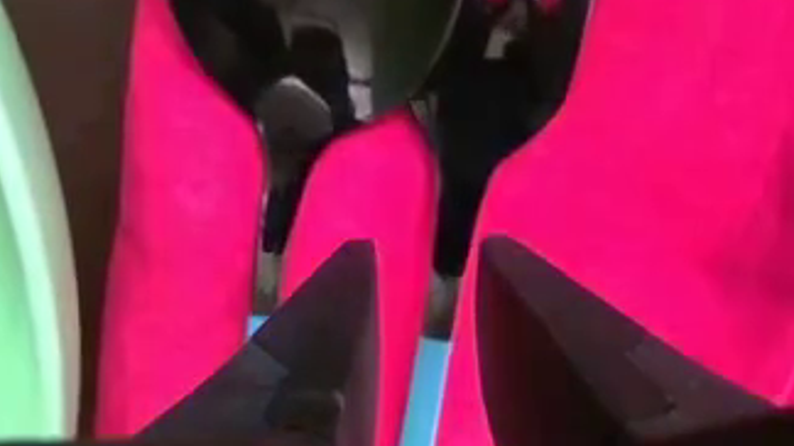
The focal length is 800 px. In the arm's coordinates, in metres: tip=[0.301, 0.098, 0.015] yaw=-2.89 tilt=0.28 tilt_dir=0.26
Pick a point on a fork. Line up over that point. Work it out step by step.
Fork: at (496, 91)
Spot straight below the gripper: (438, 217)
Offset right in the picture ≈ 0.007 m
Offset up in the picture ≈ 0.021 m
Picture right, in the arm's axes = (cos(yaw), sin(yaw)) = (cos(-2.89), sin(-2.89)) = (-0.969, -0.249)
Picture up, in the arm's axes = (-sin(yaw), cos(yaw)) = (0.249, -0.969)
Move = offset right · picture right + offset up · picture up = 0.007 · (-0.969, -0.249) + 0.021 · (0.249, -0.969) = (-0.002, -0.022) m
Target = tip + move = (0.301, 0.098) + (-0.002, -0.022) = (0.299, 0.076) m
Distance to move = √((-0.002)² + (-0.022)²) = 0.022 m
Already lined up (within 0.02 m)? 0.022 ≥ 0.02, so no
